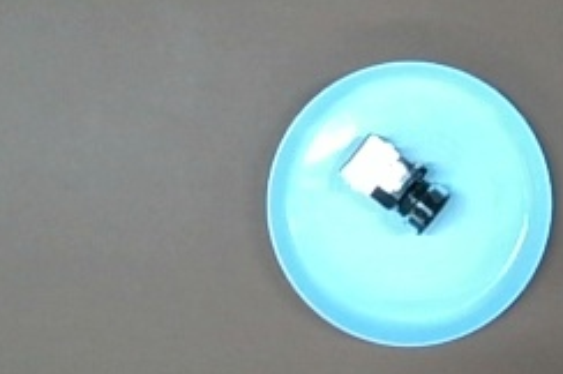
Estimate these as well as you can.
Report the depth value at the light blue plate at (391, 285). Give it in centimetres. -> approximately 59.9 centimetres
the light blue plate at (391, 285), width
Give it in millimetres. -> approximately 186 millimetres
